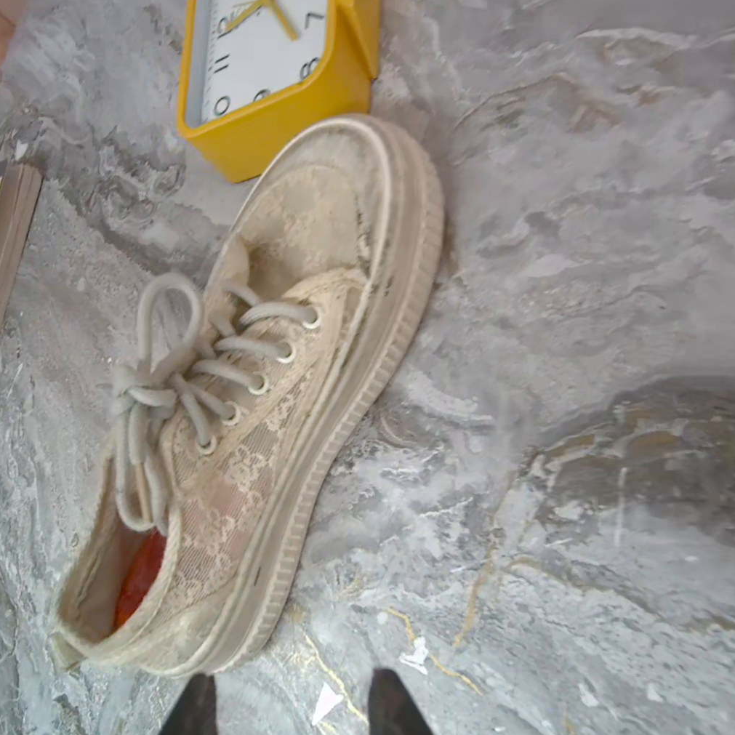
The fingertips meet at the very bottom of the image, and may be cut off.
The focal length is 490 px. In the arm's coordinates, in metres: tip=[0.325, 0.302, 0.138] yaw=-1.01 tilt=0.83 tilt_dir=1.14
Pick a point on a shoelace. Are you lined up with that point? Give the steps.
Shoelace: at (152, 387)
Going straight down, the gripper lands at: (454, 614)
Gap right in the picture ≈ -0.086 m
Gap up in the picture ≈ 0.079 m
Picture right, in the arm's axes = (cos(yaw), sin(yaw)) = (cos(-1.01), sin(-1.01)) = (0.532, -0.847)
Picture up, in the arm's axes = (-sin(yaw), cos(yaw)) = (0.847, 0.532)
Move = gap right × picture right + gap up × picture up = -0.086 × (0.532, -0.847) + 0.079 × (0.847, 0.532) = (0.021, 0.115) m
New position = tip + move = (0.325, 0.302) + (0.021, 0.115) = (0.346, 0.417) m
Length of the move = √(0.021² + 0.115²) = 0.117 m
Lined up (within 0.02 m)? 0.117 ≥ 0.02, so no
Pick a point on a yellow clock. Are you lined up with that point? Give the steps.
Yellow clock: at (278, 67)
Going straight down, the gripper lands at: (454, 614)
Gap right in the picture ≈ -0.065 m
Gap up in the picture ≈ 0.245 m
Picture right, in the arm's axes = (cos(yaw), sin(yaw)) = (cos(-1.01), sin(-1.01)) = (0.532, -0.847)
Picture up, in the arm's axes = (-sin(yaw), cos(yaw)) = (0.847, 0.532)
Move = gap right × picture right + gap up × picture up = -0.065 × (0.532, -0.847) + 0.245 × (0.847, 0.532) = (0.173, 0.185) m
New position = tip + move = (0.325, 0.302) + (0.173, 0.185) = (0.498, 0.487) m
Length of the move = √(0.173² + 0.185²) = 0.253 m
Lined up (within 0.02 m)? 0.253 ≥ 0.02, so no
